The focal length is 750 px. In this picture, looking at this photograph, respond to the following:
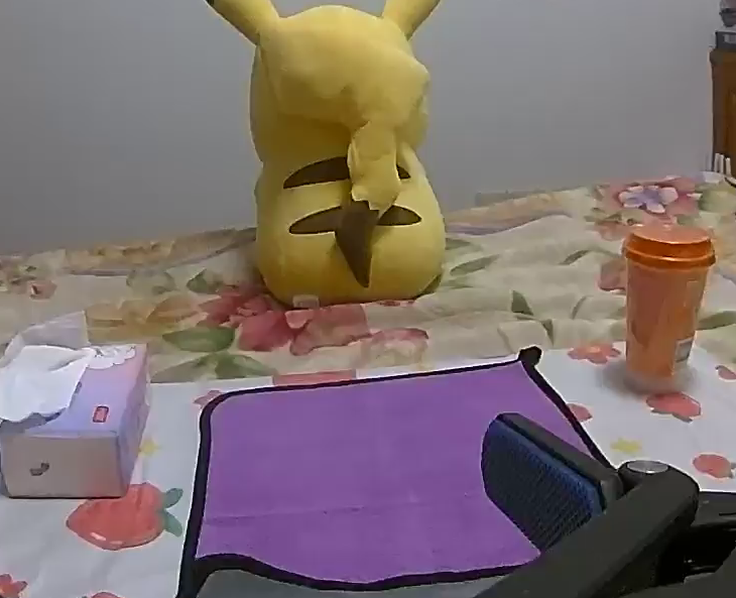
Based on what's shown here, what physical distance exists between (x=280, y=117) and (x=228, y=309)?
0.807 feet

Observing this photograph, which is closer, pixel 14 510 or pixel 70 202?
pixel 14 510

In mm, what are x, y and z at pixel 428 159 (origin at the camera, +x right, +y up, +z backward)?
(165, 363, -1962)

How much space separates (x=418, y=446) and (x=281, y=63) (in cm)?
47.4

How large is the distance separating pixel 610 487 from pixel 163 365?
0.711 m

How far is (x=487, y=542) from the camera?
17.82 inches

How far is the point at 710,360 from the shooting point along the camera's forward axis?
679mm

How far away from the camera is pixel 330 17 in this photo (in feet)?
2.810

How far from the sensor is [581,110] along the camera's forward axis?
6.514ft

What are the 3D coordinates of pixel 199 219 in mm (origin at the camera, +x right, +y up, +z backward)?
(-432, 204, -1889)

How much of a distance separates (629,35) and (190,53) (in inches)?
47.44

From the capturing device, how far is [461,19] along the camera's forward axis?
6.063 ft

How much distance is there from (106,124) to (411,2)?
3.548ft

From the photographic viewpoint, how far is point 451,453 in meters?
0.554

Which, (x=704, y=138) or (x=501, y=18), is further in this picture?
(x=704, y=138)

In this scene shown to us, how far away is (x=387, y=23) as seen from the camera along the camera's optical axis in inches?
36.72

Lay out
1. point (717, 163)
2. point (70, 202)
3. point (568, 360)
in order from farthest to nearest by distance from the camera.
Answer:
point (717, 163) > point (70, 202) > point (568, 360)

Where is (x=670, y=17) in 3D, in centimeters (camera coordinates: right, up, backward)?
(89.7, 77.6, -192.8)

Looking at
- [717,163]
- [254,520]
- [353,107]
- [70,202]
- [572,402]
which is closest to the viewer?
[254,520]

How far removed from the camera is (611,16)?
1905 millimetres

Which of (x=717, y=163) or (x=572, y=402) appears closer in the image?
(x=572, y=402)

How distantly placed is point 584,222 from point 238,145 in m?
1.004

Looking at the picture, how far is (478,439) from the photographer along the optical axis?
57.1 centimetres
